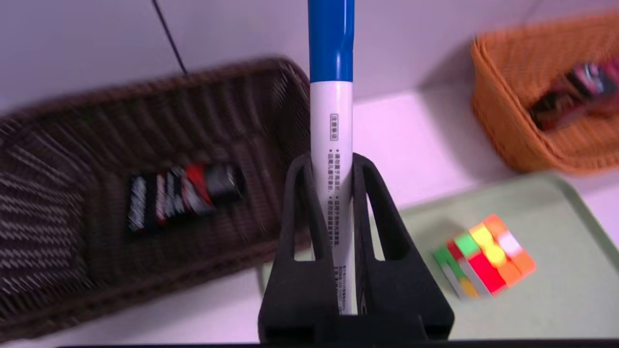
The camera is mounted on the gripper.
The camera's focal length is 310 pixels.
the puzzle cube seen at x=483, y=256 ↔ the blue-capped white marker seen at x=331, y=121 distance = 25 centimeters
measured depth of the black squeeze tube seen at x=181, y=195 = 31 centimeters
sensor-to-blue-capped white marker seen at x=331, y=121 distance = 11 centimeters
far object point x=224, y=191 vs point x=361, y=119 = point x=361, y=119
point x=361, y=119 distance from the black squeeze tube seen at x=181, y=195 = 25 centimeters
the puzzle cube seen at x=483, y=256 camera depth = 29 centimeters
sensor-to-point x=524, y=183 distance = 38 centimeters
